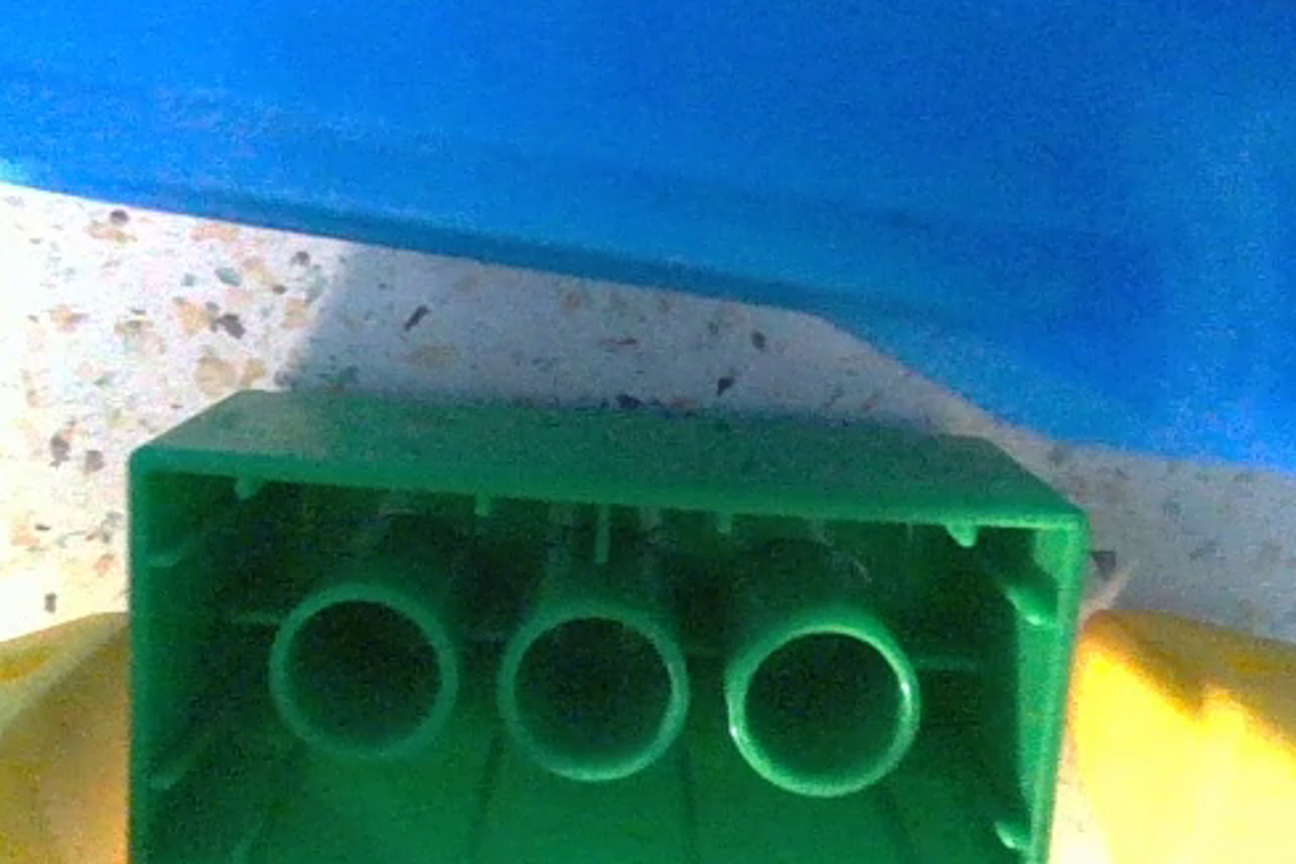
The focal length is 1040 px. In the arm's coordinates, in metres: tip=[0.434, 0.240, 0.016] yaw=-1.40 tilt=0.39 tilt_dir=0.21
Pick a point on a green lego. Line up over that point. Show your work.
Green lego: at (602, 655)
Going straight down, the gripper lands at: (620, 666)
Error right in the image ≈ -0.001 m
Error up in the image ≈ 0.006 m
Image right, in the arm's axes = (cos(yaw), sin(yaw)) = (cos(-1.40), sin(-1.40)) = (0.170, -0.985)
Image up, in the arm's axes = (-sin(yaw), cos(yaw)) = (0.985, 0.170)
Move = error right * image right + error up * image up = -0.001 * (0.170, -0.985) + 0.006 * (0.985, 0.170) = (0.006, 0.002) m
Goal = tip + move = (0.434, 0.240) + (0.006, 0.002) = (0.440, 0.242) m
Distance to move = sqrt(0.006^2 + 0.002^2) = 0.006 m
Lined up to begin with (within 0.02 m)? 0.006 < 0.02, so yes
